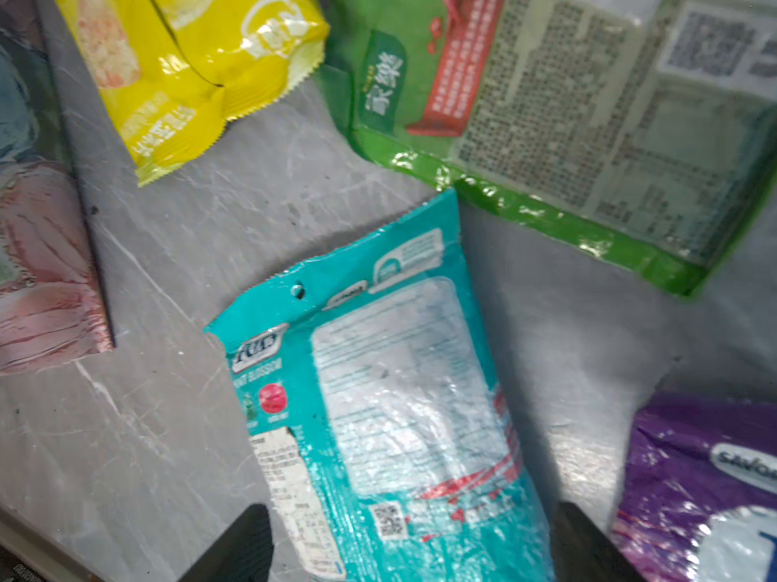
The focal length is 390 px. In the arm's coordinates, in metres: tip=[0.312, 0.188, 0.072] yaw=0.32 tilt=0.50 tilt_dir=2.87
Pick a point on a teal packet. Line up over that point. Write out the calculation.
Teal packet: pixel (397, 386)
Going straight down, the gripper lands at: (451, 463)
Gap right in the image ~ -0.020 m
Gap up in the image ~ 0.020 m
Image right, in the arm's axes = (cos(yaw), sin(yaw)) = (cos(0.32), sin(0.32)) = (0.949, 0.315)
Image up, in the arm's axes = (-sin(yaw), cos(yaw)) = (-0.315, 0.949)
Move = gap right * image right + gap up * image up = -0.020 * (0.949, 0.315) + 0.020 * (-0.315, 0.949) = (-0.025, 0.013) m
Target = tip + move = (0.312, 0.188) + (-0.025, 0.013) = (0.287, 0.201) m
Distance to move = sqrt((-0.025)**2 + 0.013**2) = 0.028 m
Lined up already (within 0.02 m)? 0.028 >= 0.02, so no
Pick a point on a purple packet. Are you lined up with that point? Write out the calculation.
Purple packet: pixel (766, 505)
Going straight down, the gripper lands at: (451, 463)
Gap right in the image ~ 0.083 m
Gap up in the image ~ 0.000 m
Image right, in the arm's axes = (cos(yaw), sin(yaw)) = (cos(0.32), sin(0.32)) = (0.949, 0.315)
Image up, in the arm's axes = (-sin(yaw), cos(yaw)) = (-0.315, 0.949)
Move = gap right * image right + gap up * image up = 0.083 * (0.949, 0.315) + 0.000 * (-0.315, 0.949) = (0.079, 0.026) m
Target = tip + move = (0.312, 0.188) + (0.079, 0.026) = (0.391, 0.214) m
Distance to move = sqrt(0.079**2 + 0.026**2) = 0.083 m
Lined up (within 0.02 m)? 0.083 >= 0.02, so no
